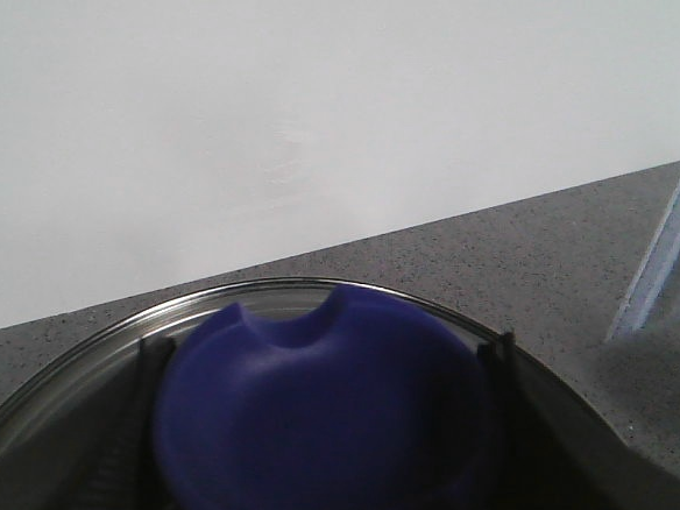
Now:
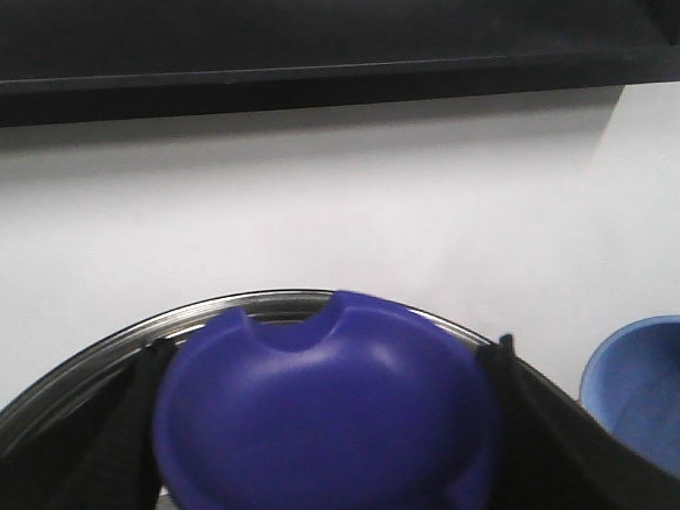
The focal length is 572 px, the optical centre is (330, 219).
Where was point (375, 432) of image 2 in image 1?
moved
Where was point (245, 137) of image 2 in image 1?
out of view
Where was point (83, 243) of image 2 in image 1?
out of view
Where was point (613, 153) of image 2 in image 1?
out of view
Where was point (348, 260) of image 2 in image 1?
[84, 38]
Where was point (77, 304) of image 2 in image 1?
out of view
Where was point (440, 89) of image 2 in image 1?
out of view
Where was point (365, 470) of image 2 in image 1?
moved
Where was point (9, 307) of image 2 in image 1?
out of view
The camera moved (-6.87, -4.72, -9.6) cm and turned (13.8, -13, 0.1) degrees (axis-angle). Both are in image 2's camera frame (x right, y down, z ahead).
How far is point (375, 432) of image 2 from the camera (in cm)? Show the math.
In image 1: it moved, so can't triangulate
Depth ≈ 9.7 cm
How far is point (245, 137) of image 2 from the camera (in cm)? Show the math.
In image 1: out of view, so can't triangulate
Depth ≈ 38.0 cm
